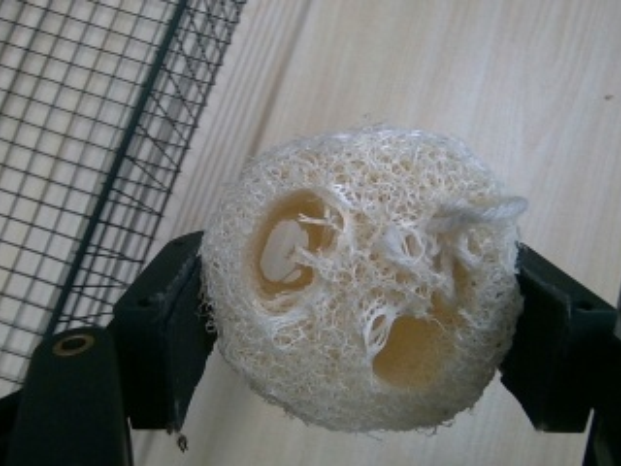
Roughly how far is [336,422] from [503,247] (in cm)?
4.5

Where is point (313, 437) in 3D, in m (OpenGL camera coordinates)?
(0.001, -0.107, -0.218)

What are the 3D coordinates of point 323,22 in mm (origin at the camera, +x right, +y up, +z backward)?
(7, 122, -244)

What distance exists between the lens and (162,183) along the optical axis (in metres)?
0.229

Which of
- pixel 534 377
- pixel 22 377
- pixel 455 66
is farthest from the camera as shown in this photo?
pixel 455 66

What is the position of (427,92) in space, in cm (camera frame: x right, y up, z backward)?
(6.8, 8.1, -24.3)

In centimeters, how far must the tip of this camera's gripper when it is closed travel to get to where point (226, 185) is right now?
13.4

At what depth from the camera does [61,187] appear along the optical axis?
0.742 feet

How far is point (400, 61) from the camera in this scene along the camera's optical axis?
0.802 feet

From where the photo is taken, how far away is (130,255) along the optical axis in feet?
0.736

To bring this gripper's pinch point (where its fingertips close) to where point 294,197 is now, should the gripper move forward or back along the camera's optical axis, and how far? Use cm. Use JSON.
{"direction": "back", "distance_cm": 3.4}

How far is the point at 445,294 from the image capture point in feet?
0.257

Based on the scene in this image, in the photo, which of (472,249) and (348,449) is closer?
(472,249)

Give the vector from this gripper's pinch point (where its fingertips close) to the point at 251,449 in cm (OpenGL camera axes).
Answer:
(-3.9, -10.4, -10.3)

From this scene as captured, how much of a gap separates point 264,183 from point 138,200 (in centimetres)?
17.0

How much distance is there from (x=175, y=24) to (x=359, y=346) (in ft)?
0.459

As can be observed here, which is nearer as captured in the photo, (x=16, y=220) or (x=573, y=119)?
(x=16, y=220)

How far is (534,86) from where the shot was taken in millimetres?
247

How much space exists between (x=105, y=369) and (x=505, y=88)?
257 millimetres

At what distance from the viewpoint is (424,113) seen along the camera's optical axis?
0.242 metres

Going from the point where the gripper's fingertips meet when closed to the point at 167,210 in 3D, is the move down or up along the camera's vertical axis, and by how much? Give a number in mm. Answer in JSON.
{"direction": "up", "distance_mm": 20}

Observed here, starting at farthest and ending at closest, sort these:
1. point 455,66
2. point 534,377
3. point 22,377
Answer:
point 455,66
point 22,377
point 534,377

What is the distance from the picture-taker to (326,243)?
0.080 m

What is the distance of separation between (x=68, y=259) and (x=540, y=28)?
301 millimetres

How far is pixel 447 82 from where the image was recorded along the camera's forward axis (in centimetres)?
24.4

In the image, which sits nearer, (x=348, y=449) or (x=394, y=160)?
(x=394, y=160)
